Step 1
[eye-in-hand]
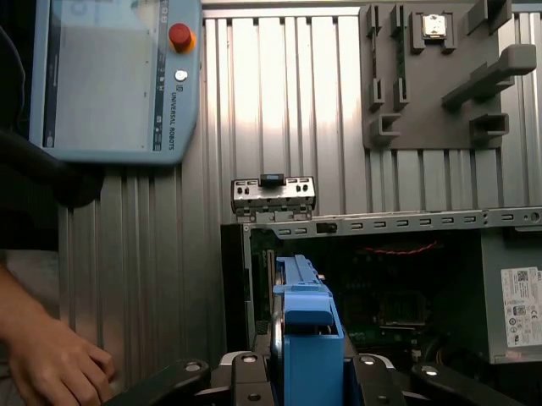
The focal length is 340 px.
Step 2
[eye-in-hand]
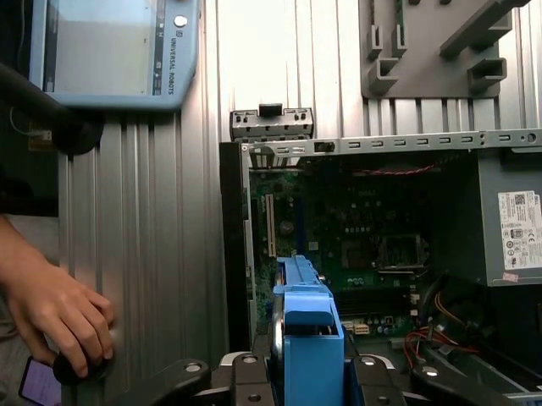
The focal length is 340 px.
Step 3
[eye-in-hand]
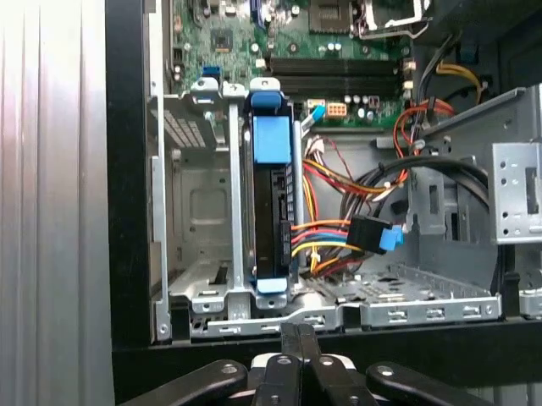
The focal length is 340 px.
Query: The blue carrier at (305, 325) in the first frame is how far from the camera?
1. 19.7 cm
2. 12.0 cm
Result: 2.
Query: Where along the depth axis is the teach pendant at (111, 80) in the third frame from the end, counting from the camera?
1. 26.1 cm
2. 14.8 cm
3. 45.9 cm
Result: 3.
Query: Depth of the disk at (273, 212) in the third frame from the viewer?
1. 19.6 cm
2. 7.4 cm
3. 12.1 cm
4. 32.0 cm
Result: 1.
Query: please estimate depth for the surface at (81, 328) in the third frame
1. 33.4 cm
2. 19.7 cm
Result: 1.
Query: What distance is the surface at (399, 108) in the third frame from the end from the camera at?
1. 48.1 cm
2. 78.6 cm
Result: 1.
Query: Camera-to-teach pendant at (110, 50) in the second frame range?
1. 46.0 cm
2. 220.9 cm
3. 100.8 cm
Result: 1.
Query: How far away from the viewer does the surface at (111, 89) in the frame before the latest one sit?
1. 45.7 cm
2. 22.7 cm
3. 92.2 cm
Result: 1.
